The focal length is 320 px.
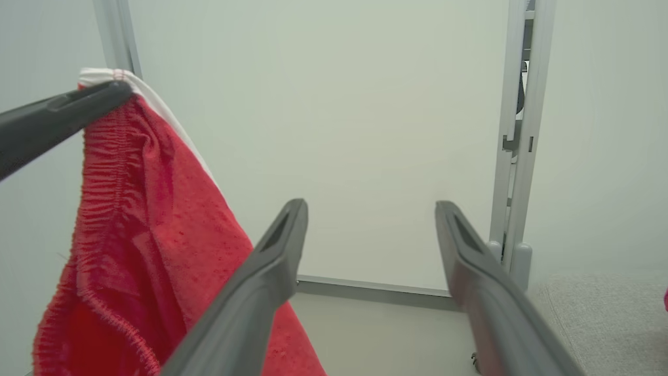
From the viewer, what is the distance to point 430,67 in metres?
0.692

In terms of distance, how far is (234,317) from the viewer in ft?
0.230

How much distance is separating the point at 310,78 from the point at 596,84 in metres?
0.617

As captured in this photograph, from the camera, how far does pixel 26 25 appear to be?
654 millimetres

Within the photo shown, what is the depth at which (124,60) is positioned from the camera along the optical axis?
86.5 centimetres

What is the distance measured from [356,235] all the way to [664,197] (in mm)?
697

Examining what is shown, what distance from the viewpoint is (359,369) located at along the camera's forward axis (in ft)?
2.371

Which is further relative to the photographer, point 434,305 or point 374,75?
point 434,305

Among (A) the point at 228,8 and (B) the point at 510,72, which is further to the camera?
(A) the point at 228,8

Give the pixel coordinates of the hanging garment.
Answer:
(137, 275)

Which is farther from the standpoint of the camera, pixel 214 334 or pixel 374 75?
pixel 374 75

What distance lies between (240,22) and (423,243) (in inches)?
28.11

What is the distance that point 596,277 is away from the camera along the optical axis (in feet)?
1.403

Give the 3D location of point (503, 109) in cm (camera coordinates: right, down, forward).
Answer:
(37.0, -17.2, 67.1)

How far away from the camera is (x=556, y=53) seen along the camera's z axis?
606mm

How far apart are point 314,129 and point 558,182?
58.1 centimetres

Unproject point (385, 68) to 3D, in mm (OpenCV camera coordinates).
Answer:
(118, -272, 721)

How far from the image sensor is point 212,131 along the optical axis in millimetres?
910
